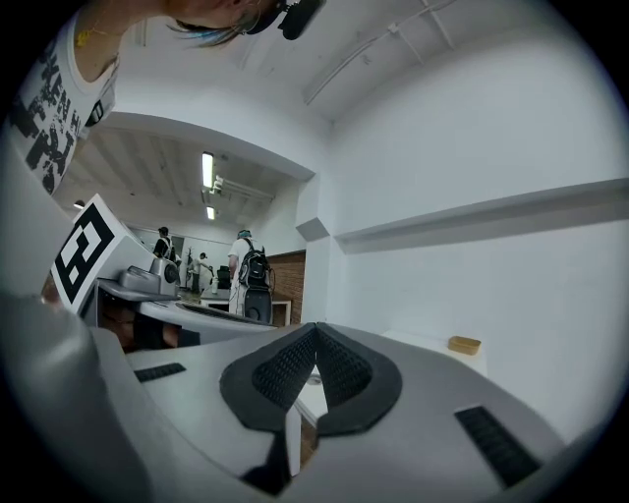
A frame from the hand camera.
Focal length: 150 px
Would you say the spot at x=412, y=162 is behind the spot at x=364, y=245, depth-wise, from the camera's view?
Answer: No
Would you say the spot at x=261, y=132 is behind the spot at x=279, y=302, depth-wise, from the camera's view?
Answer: No
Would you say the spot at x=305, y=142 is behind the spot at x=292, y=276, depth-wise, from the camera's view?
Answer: No
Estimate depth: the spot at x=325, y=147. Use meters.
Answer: 1.61 m
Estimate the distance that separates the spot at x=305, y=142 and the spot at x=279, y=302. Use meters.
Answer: 2.04 m
